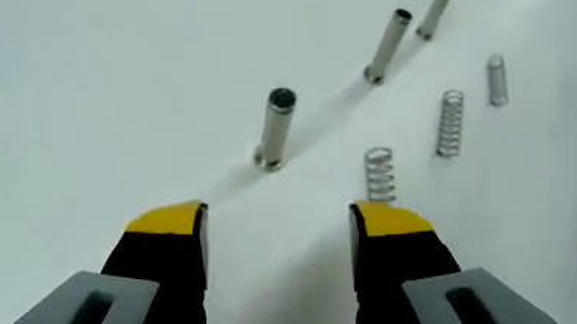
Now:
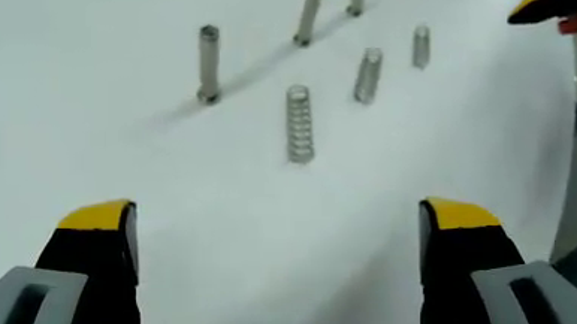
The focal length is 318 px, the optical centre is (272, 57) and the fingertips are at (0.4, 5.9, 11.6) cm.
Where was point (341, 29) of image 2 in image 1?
[414, 59]
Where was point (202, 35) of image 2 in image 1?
[271, 103]
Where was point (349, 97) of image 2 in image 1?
[431, 151]
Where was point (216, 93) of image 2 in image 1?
[279, 158]
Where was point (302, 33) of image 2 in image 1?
[375, 68]
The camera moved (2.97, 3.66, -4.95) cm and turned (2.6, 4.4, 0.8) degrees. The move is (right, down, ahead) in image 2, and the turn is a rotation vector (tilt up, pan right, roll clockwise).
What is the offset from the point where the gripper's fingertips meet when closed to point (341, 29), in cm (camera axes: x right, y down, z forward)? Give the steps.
Same point in image 1: (414, 59)
Lens distortion: too large to triangulate
Depth by eye ≈ 29.2 cm
Right of the camera = (x - centre x) · depth / focal length = (341 - 272) · 29.2 / 318 = 6.3 cm
Down from the camera = (y - centre y) · depth / focal length = (29 - 57) · 29.2 / 318 = -2.6 cm
Offset = (right, down, depth) - fingertips = (6.3, -2.6, 29.2) - (0.4, 5.9, 11.6) = (5.9, -8.5, 17.6) cm
Would closing now pinch that exact spot? no
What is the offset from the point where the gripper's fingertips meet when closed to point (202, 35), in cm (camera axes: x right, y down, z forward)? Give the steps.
Same point in image 1: (271, 103)
Lens distortion: small
Without the rotation = (271, 103) rotated by (-2.6, -4.4, -0.8) degrees = (247, 118)
Shift in y = 118 - 35 = 83 px
Pixels from centre = 118 - 57 = 61 px
Depth = (focal length · move down - pixels from centre · move ahead) / shift = (318 · 3.66 - 61 · (-4.95)) / 83 = (1163.88 - (-301.95)) / 83 = 1465.83 / 83 = 17.7 cm
Right of the camera = (x - centre x) · depth / focal length = (202 - 272) · 17.7 / 318 = -3.9 cm
Down from the camera = (y - centre y) · depth / focal length = (35 - 57) · 17.7 / 318 = -1.2 cm
Offset = (right, down, depth) - fingertips = (-3.9, -1.2, 17.7) - (0.4, 5.9, 11.6) = (-4.3, -7.1, 6.1) cm
Would closing now pinch that exact spot? no
